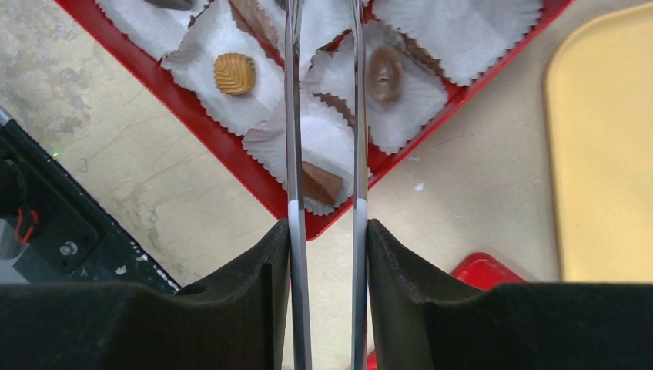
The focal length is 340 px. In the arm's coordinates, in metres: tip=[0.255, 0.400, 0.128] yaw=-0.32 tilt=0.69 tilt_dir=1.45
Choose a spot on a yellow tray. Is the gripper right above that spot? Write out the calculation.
Yellow tray: pixel (599, 75)
Going straight down, the gripper lands at: (352, 181)
Gap right in the picture ≈ 0.157 m
Gap up in the picture ≈ 0.072 m
Picture right, in the arm's axes = (cos(yaw), sin(yaw)) = (cos(-0.32), sin(-0.32)) = (0.949, -0.315)
Picture up, in the arm's axes = (-sin(yaw), cos(yaw)) = (0.315, 0.949)
Move = gap right · picture right + gap up · picture up = 0.157 · (0.949, -0.315) + 0.072 · (0.315, 0.949) = (0.172, 0.019) m
New position = tip + move = (0.255, 0.400) + (0.172, 0.019) = (0.427, 0.419) m
Length of the move = √(0.172² + 0.019²) = 0.173 m
Lined up (within 0.02 m)? 0.173 ≥ 0.02, so no
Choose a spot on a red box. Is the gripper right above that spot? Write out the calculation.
Red box: pixel (175, 96)
Going straight down, the gripper lands at: (352, 181)
Gap right in the picture ≈ -0.116 m
Gap up in the picture ≈ 0.061 m
Picture right, in the arm's axes = (cos(yaw), sin(yaw)) = (cos(-0.32), sin(-0.32)) = (0.949, -0.315)
Picture up, in the arm's axes = (-sin(yaw), cos(yaw)) = (0.315, 0.949)
Move = gap right · picture right + gap up · picture up = -0.116 · (0.949, -0.315) + 0.061 · (0.315, 0.949) = (-0.091, 0.094) m
New position = tip + move = (0.255, 0.400) + (-0.091, 0.094) = (0.164, 0.494) m
Length of the move = √((-0.091)² + 0.094²) = 0.131 m
Lined up (within 0.02 m)? 0.131 ≥ 0.02, so no
